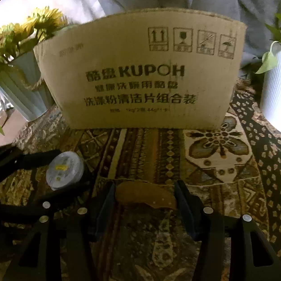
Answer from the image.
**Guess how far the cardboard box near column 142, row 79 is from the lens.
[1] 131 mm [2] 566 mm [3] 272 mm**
[1]

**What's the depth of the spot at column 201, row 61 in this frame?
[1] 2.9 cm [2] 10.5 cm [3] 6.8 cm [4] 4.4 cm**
[2]

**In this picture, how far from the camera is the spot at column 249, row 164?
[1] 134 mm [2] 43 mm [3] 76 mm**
[1]

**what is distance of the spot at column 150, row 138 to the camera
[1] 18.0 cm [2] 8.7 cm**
[1]

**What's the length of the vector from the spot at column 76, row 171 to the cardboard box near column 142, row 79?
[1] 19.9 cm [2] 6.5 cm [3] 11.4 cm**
[3]

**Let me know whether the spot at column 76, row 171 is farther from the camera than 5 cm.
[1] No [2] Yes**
[2]

